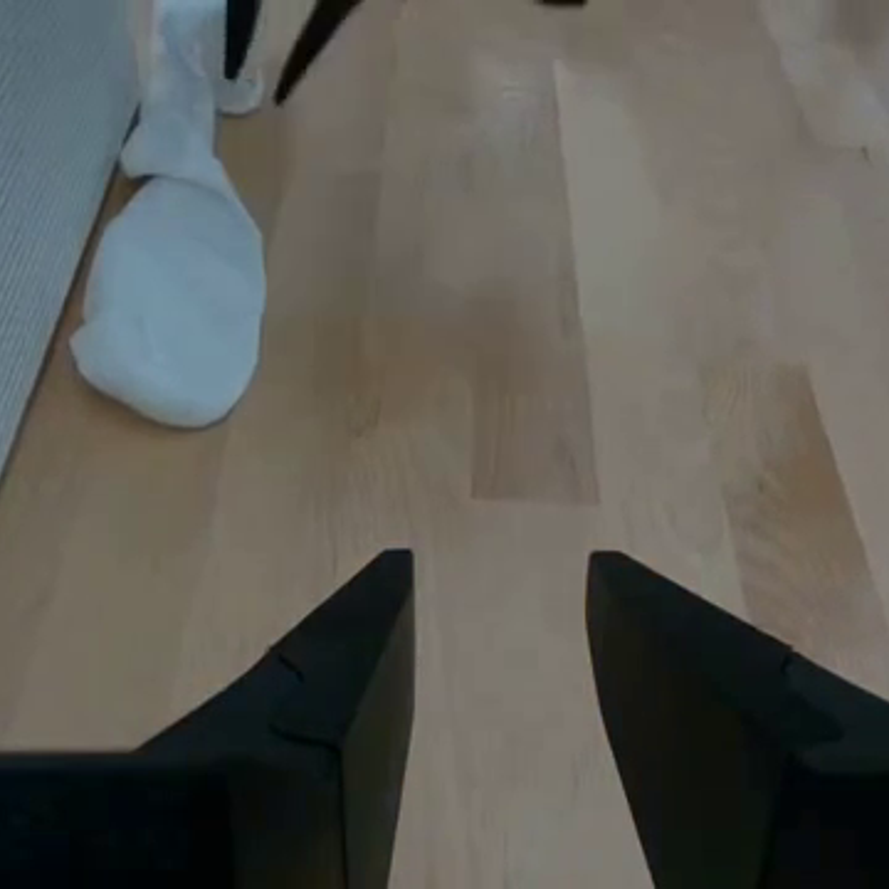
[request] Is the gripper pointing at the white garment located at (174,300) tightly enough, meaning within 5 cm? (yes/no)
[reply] no
